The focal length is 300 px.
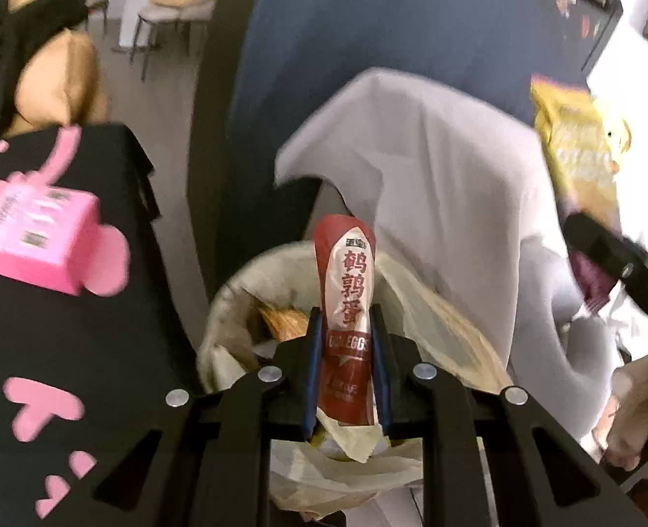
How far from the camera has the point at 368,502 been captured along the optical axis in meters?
0.182

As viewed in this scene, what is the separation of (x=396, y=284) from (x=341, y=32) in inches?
11.63

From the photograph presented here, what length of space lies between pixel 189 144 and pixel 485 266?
84.2cm

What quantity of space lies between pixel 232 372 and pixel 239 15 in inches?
15.75

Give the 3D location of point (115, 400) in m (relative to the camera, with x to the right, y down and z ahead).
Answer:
(-0.143, 0.095, 0.153)

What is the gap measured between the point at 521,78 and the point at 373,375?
0.669 metres

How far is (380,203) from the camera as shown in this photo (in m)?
0.320

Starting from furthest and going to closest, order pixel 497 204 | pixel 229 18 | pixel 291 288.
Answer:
pixel 229 18, pixel 291 288, pixel 497 204

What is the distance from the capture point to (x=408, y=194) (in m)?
0.295

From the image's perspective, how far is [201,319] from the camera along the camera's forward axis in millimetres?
750

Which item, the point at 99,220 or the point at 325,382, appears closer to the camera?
the point at 325,382

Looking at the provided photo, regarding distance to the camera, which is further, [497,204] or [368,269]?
[497,204]

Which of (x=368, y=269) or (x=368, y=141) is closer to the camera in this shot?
(x=368, y=269)

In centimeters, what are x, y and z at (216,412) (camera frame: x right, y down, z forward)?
(-2.9, 4.0, 6.9)

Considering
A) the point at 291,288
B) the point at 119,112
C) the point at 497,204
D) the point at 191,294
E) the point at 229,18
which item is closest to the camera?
the point at 497,204

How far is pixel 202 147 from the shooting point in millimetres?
551

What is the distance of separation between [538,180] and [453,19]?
27.2 centimetres

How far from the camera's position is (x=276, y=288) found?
25.5cm

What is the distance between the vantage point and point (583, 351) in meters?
0.297

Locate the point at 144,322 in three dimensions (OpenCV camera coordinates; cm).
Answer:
(-13.8, 4.6, 19.8)

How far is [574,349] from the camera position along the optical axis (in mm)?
313

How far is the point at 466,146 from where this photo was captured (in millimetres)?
239

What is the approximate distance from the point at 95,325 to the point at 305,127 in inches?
13.47
